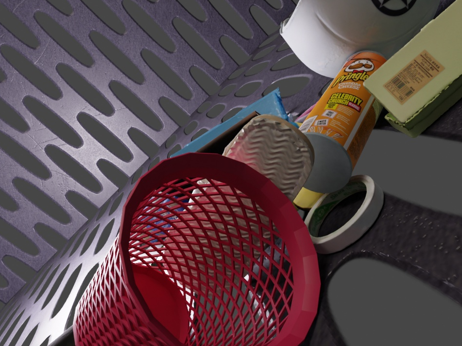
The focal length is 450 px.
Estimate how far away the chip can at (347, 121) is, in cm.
53.4
